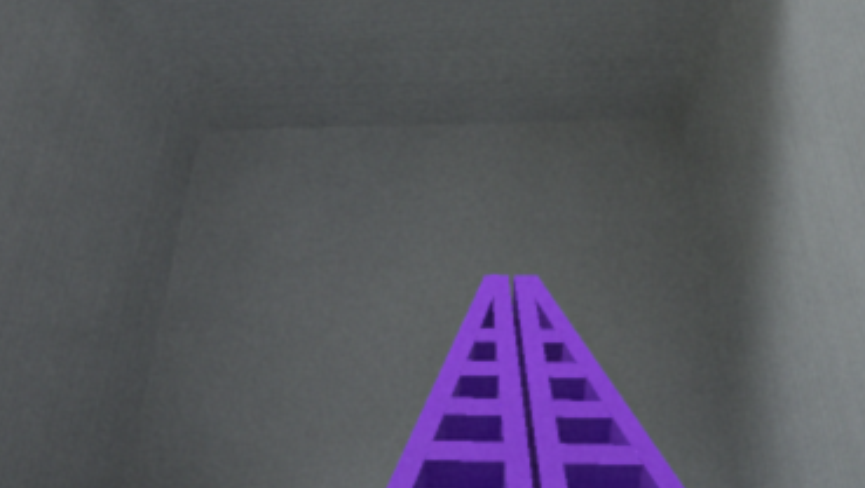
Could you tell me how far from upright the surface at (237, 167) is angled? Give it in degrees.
90
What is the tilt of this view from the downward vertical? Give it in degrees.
26
